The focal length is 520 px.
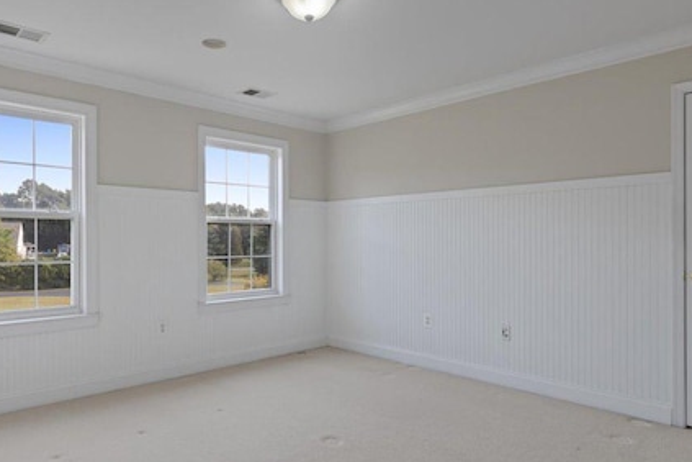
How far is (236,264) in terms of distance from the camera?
524cm

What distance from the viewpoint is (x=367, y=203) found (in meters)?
5.71

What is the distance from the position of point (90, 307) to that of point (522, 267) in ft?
11.8

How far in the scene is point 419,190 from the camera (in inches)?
207

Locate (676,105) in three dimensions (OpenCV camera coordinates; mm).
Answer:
(2191, -833, 3852)

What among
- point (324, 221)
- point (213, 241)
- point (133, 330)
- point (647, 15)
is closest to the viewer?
point (647, 15)

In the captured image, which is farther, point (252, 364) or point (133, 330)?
point (252, 364)

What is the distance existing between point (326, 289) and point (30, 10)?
13.3ft

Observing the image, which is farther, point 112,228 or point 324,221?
point 324,221

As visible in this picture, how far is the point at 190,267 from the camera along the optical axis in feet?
15.4

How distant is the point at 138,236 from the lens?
4.30m

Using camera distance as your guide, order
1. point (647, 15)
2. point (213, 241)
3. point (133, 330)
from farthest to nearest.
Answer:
point (213, 241) > point (133, 330) > point (647, 15)

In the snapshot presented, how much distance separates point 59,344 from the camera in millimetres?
3772

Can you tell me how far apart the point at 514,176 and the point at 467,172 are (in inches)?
17.3

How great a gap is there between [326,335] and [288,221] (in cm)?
143

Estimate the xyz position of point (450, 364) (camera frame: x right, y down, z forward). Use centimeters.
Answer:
(96, 125, 497)

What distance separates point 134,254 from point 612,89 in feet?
12.9

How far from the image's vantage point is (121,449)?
2.92 metres

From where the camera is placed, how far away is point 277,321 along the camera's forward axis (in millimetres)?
5499

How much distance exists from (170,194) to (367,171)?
216 centimetres

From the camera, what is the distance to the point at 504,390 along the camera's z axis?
14.7ft

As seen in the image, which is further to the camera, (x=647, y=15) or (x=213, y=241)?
(x=213, y=241)

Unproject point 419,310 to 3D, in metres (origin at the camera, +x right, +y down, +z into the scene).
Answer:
(0.70, 0.79, 5.22)
